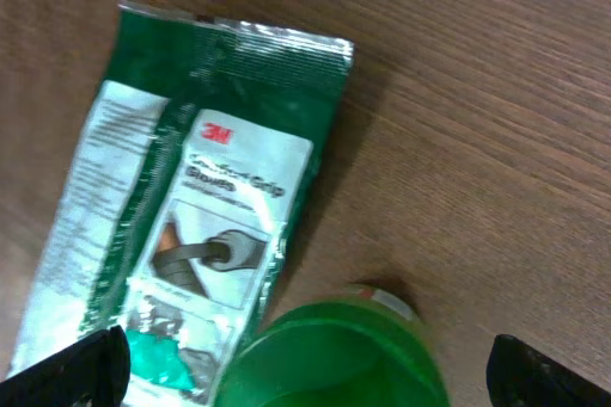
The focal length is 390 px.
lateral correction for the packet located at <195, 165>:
Left.
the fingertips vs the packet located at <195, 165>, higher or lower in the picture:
Lower.
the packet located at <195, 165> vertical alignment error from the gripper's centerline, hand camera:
1.3 cm up.
